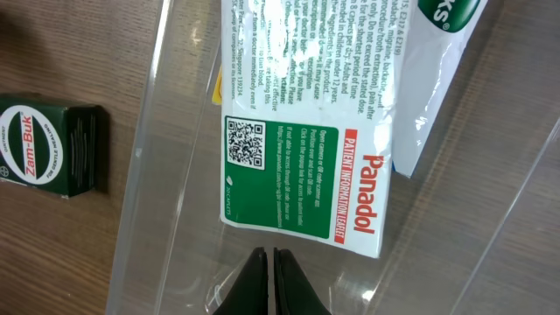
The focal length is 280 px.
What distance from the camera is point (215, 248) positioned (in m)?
0.208

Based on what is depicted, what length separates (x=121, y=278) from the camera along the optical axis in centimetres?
23.3

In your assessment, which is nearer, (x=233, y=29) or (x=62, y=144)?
(x=233, y=29)

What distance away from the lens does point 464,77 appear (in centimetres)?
15.5

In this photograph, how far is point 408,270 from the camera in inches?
7.09

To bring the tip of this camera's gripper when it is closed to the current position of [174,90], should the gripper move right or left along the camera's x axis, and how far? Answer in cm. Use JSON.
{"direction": "left", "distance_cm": 7.1}

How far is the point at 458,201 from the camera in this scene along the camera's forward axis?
0.167m

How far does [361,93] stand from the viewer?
0.229 ft

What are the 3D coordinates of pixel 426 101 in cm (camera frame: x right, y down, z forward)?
(4.7, -1.7, 9.0)

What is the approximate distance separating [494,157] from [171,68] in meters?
0.207

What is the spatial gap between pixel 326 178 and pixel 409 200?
0.120m

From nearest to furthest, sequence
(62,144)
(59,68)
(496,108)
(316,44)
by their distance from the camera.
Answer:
(316,44)
(496,108)
(62,144)
(59,68)

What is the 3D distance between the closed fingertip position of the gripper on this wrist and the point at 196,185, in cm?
12.4

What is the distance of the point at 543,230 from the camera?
160mm

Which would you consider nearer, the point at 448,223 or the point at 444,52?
the point at 444,52

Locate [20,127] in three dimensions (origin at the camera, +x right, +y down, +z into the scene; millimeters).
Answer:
(-178, -20, 194)

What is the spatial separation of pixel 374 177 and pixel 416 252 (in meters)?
0.134

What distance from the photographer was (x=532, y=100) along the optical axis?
15.1 centimetres

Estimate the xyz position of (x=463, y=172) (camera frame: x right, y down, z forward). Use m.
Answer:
(0.108, 0.010, 0.164)

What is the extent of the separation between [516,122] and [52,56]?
311mm

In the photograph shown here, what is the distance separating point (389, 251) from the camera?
18.0 cm

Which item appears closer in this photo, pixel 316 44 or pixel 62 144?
pixel 316 44

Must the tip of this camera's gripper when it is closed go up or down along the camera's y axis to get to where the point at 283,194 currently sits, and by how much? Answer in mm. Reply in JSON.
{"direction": "up", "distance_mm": 24}

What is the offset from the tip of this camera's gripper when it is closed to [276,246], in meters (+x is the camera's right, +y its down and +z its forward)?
(0.000, 0.027, 0.102)

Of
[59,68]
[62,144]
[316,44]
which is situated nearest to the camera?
[316,44]

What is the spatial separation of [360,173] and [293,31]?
0.130 feet

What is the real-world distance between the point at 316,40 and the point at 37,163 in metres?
0.223
